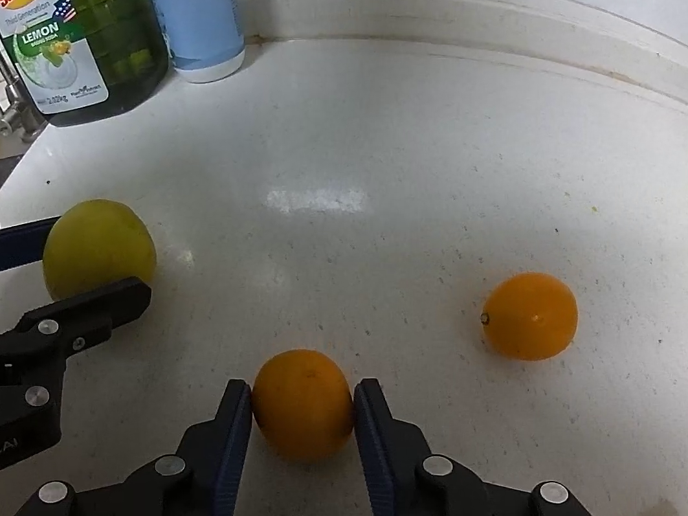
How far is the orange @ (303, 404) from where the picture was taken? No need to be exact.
The distance between the lens and the orange @ (303, 404) is 11 cm.
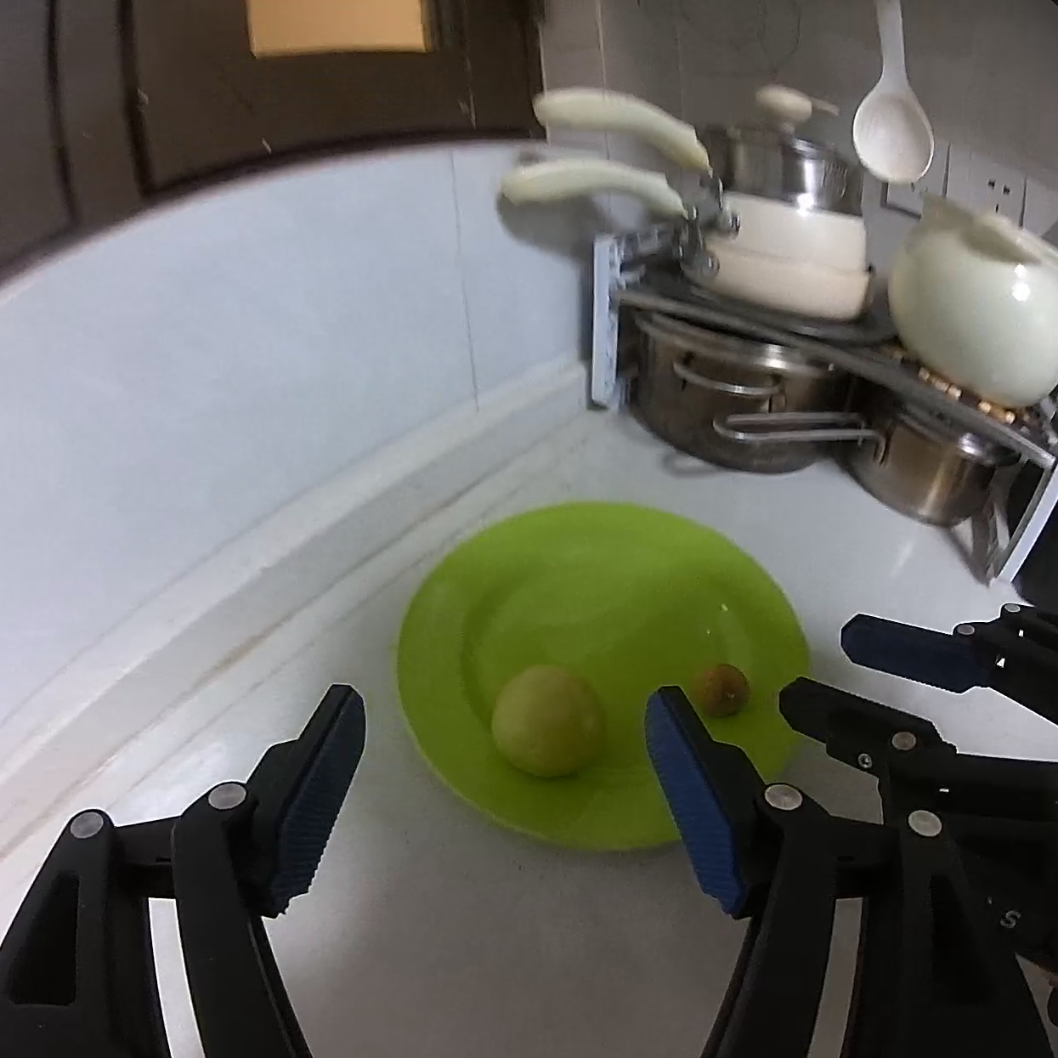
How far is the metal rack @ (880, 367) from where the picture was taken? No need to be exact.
The distance between the lens and the metal rack @ (880, 367) is 27 cm.
